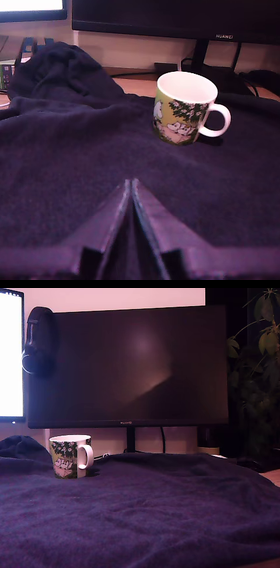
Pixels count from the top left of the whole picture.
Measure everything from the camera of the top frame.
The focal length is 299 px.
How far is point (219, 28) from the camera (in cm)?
52.8
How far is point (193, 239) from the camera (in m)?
0.08
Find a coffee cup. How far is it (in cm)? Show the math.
Pixel: (186, 108)
Endpoints: (153, 107), (225, 107)
Span in pixels = 225 - 153 = 72 px
True span ~ 9.5 cm
Depth = focal length * true span / span in pixels = 299 * 9.5 / 72 = 39.5 cm
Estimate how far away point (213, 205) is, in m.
0.33
